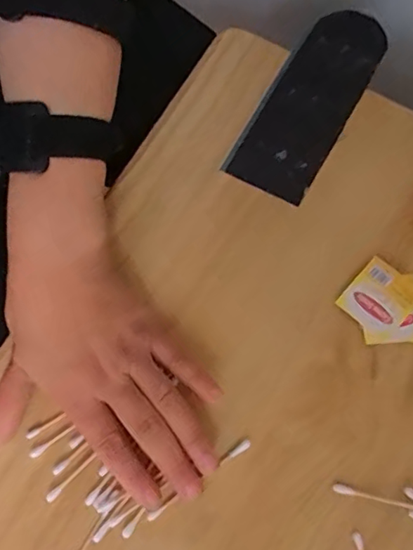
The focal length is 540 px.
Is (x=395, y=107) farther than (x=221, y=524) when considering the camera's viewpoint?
Yes

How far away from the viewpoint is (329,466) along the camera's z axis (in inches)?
12.63

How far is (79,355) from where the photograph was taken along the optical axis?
30.1cm

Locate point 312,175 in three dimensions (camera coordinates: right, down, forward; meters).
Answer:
(0.074, -0.069, 0.377)

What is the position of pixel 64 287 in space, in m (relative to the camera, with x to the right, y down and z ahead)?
(-0.078, 0.007, 0.293)

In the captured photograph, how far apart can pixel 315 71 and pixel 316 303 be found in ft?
0.56

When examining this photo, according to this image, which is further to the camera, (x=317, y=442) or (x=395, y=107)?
(x=395, y=107)

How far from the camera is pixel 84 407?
30.3 centimetres

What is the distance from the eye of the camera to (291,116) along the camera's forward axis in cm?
38.3

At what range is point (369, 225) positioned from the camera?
365 mm

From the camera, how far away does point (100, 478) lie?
312 millimetres

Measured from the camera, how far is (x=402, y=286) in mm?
350

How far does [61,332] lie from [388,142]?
0.26 m

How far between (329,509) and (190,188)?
220mm

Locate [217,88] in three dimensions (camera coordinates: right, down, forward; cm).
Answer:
(0.8, -13.3, 38.1)

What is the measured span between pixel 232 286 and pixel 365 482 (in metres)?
0.14

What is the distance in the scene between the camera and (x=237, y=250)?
365 mm

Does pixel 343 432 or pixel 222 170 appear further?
pixel 222 170

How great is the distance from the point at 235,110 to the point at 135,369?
0.639ft

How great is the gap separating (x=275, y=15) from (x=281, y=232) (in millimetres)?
313

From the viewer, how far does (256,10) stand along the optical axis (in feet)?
1.89
